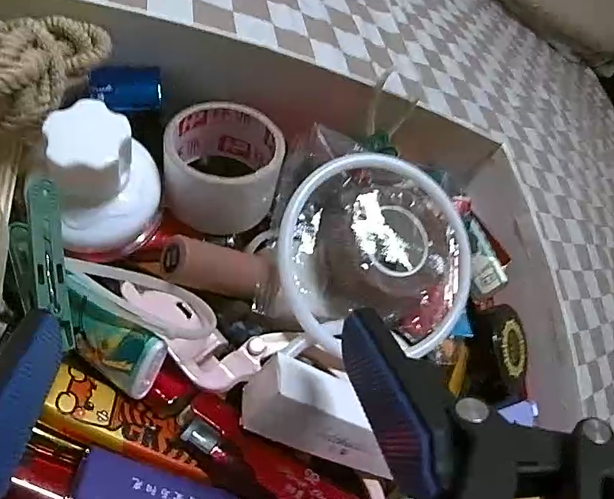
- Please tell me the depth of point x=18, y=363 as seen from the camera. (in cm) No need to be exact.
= 8
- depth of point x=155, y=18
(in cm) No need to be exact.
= 16
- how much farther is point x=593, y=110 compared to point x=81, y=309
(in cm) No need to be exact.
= 84
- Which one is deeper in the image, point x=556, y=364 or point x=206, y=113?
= point x=556, y=364
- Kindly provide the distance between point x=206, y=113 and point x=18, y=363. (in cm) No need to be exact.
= 12
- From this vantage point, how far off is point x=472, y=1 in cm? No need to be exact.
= 80
